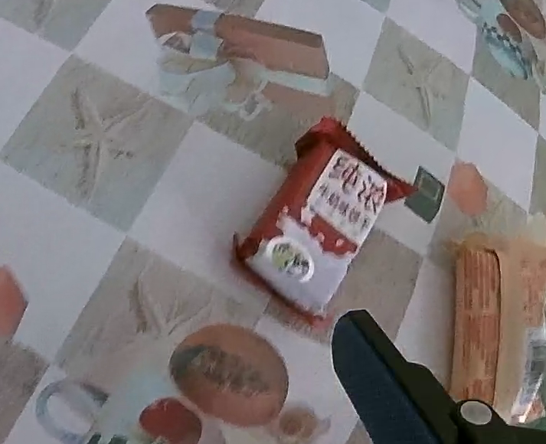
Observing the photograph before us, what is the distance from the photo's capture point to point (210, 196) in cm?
20.0

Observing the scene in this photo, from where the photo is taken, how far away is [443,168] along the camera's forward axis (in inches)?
9.61

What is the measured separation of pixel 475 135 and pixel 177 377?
0.684ft

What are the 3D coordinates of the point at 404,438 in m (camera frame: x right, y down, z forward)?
(0.028, 0.042, 0.084)

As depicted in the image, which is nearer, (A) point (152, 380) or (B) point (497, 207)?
(A) point (152, 380)

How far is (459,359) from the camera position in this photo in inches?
8.28

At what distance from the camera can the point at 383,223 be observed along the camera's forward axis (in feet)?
0.737

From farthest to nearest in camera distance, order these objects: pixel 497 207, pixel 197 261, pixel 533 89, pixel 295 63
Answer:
pixel 533 89, pixel 497 207, pixel 295 63, pixel 197 261

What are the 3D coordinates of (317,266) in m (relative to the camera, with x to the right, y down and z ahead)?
(0.018, 0.017, 0.182)

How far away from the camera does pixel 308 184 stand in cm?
18.8

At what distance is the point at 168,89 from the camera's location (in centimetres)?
20.3

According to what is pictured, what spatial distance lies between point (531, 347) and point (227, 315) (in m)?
0.145

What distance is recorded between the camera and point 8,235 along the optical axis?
16.8 cm

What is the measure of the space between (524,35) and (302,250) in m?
0.269

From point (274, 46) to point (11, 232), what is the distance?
15.3 cm

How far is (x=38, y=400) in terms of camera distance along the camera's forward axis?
0.160 meters

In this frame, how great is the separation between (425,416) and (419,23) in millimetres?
250

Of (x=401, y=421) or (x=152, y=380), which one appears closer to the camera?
(x=401, y=421)

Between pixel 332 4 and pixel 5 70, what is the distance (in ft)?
0.585

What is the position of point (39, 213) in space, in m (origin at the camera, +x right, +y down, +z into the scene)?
(-0.094, -0.003, 0.174)

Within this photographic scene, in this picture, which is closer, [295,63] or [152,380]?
[152,380]

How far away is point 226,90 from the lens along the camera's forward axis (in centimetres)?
21.2

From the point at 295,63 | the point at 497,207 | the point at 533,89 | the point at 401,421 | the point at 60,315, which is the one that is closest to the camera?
the point at 401,421
